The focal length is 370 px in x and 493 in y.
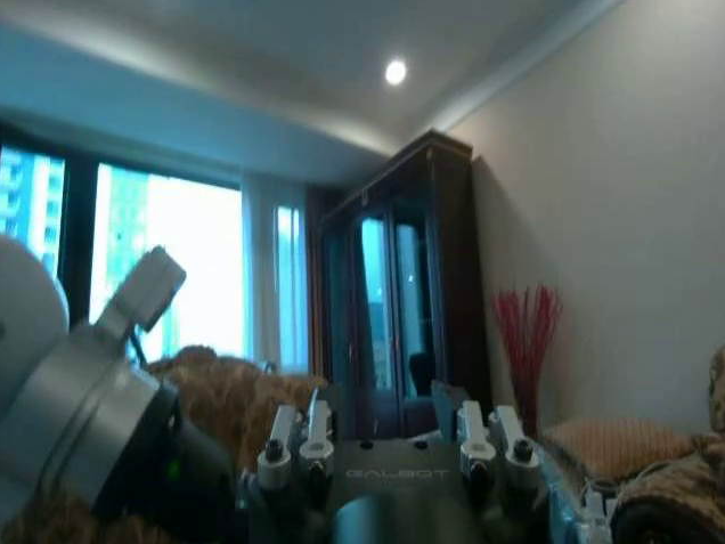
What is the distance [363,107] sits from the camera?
2.944m

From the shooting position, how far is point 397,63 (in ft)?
8.360

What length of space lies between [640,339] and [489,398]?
88.7 cm

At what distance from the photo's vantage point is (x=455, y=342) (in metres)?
2.275

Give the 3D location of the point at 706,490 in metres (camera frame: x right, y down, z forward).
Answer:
(0.910, 0.435, 0.962)

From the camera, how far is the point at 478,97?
8.688ft

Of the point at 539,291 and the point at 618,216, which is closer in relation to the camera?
the point at 618,216

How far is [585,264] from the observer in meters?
1.972

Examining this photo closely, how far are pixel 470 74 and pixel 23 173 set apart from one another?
323.9cm

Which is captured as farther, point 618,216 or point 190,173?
point 190,173

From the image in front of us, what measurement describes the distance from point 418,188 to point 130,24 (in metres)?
1.835

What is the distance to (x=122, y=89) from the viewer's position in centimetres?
221.3

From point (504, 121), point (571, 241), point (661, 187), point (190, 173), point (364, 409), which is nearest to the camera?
point (661, 187)

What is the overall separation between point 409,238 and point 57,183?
266.4 centimetres

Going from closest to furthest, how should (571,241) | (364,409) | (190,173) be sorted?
1. (571,241)
2. (364,409)
3. (190,173)

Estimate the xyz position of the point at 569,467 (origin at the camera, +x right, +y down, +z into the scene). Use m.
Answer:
(0.846, 0.598, 1.488)

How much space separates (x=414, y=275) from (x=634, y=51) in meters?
1.494

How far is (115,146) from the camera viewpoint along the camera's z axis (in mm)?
2974

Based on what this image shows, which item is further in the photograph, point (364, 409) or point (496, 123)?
point (364, 409)

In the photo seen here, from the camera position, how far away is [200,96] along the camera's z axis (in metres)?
2.321

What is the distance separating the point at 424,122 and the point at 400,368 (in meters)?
1.547

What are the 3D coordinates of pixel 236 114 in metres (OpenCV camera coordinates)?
(-0.848, -0.795, 2.506)

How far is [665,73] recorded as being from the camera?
5.679 feet
